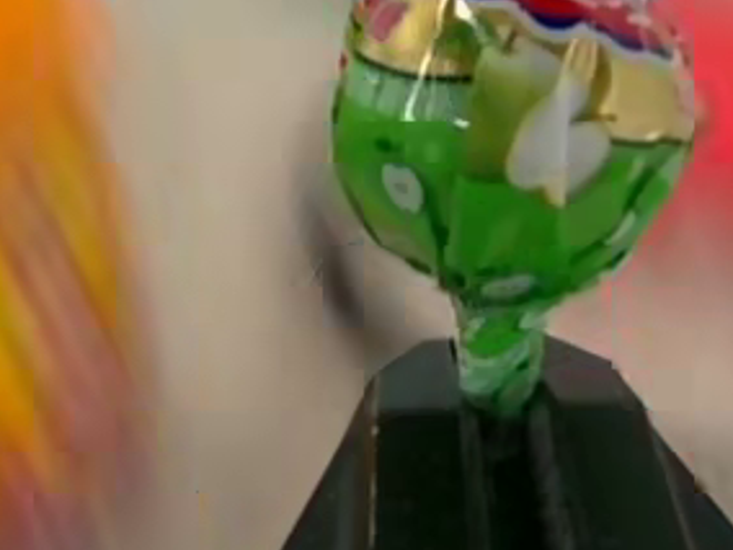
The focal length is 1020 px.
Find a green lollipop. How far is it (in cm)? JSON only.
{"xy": [512, 112], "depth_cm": 6.8}
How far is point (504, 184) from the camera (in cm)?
6.9
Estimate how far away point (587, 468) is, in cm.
7.3
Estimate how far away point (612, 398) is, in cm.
8.0
